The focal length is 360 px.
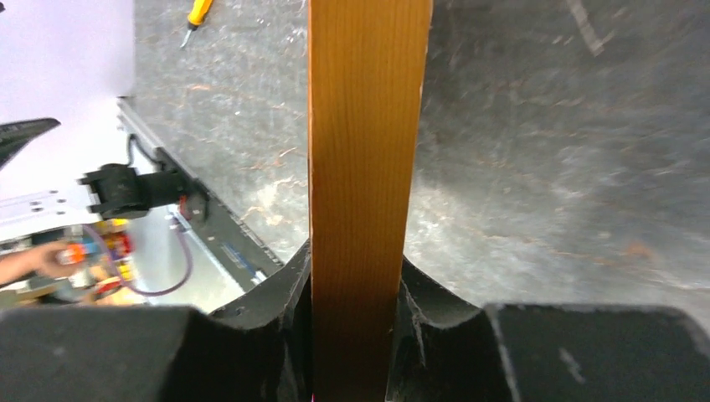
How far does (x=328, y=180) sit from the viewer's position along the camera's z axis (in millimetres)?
75

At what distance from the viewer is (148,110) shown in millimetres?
723

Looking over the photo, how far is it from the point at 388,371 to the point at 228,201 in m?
0.537

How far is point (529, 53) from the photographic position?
10.23 inches

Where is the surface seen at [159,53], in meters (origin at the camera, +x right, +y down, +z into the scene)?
(-0.346, -0.267, 0.642)

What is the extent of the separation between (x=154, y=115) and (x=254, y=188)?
1.133ft

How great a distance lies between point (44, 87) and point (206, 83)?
416 millimetres

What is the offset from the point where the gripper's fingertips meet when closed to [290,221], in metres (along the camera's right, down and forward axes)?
(-0.082, 0.009, 0.340)

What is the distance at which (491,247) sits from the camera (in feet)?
1.016

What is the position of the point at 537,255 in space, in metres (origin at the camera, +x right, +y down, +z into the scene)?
(0.147, 0.042, 0.286)

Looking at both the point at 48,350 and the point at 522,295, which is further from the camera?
the point at 522,295

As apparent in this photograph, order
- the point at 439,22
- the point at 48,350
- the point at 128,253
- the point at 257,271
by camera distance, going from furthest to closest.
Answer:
1. the point at 128,253
2. the point at 257,271
3. the point at 439,22
4. the point at 48,350

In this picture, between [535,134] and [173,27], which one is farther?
[173,27]

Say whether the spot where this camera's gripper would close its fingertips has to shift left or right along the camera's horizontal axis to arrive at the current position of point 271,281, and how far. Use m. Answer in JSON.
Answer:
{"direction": "left", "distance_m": 0.020}

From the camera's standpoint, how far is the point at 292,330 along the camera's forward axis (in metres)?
0.071

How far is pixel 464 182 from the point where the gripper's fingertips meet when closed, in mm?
194

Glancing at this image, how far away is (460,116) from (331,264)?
9.98 inches

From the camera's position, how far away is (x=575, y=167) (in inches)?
10.08

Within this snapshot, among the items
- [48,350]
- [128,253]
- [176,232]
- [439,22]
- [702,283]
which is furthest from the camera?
[128,253]

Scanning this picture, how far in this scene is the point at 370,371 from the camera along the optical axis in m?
0.100

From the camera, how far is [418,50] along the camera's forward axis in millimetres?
66

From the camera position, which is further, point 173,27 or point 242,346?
point 173,27

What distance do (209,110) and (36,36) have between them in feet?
1.323

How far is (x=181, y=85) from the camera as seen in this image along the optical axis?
2.006ft

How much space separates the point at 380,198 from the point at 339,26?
34mm

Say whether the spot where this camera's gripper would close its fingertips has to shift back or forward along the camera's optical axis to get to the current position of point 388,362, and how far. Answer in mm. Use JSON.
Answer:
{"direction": "back", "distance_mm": 52}

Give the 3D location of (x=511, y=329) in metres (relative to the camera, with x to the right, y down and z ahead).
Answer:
(0.015, 0.012, 0.033)
